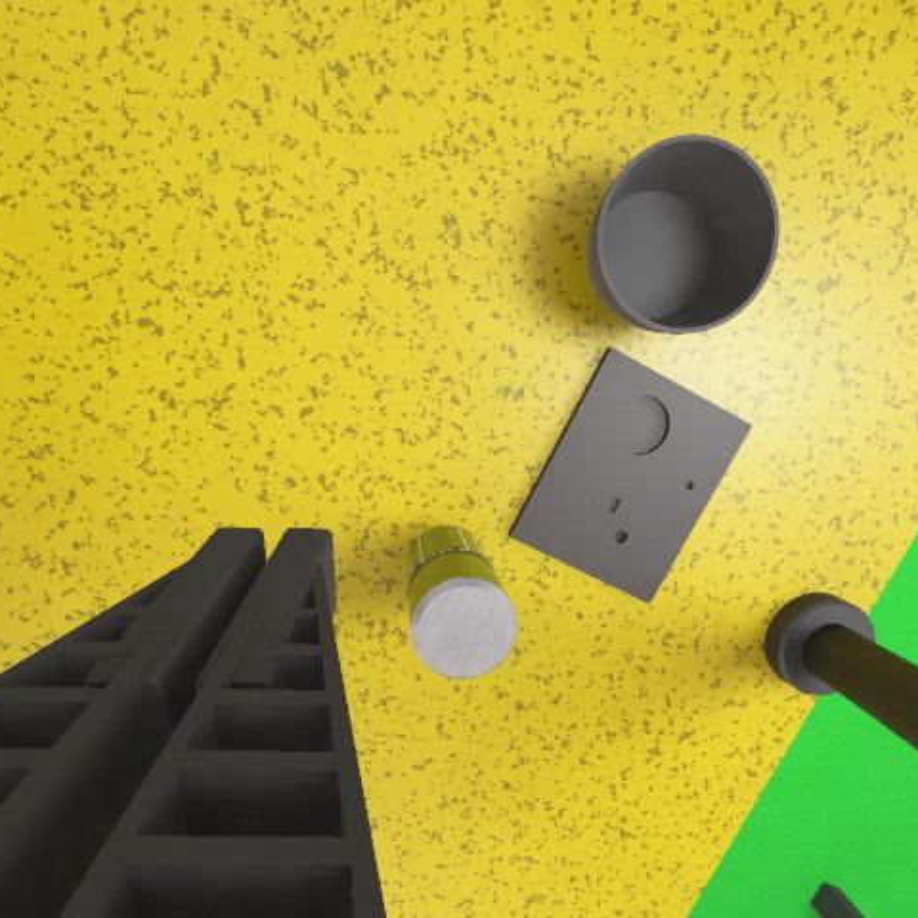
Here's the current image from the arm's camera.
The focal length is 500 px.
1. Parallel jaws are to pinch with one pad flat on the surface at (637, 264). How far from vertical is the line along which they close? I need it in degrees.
Approx. 0°
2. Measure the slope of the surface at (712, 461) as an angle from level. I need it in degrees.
Approx. 0°
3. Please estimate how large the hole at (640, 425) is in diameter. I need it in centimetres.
Approx. 4.9 centimeters
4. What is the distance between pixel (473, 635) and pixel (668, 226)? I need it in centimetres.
Approx. 33.7 centimeters
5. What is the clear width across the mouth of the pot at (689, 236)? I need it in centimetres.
Approx. 12.0 centimeters
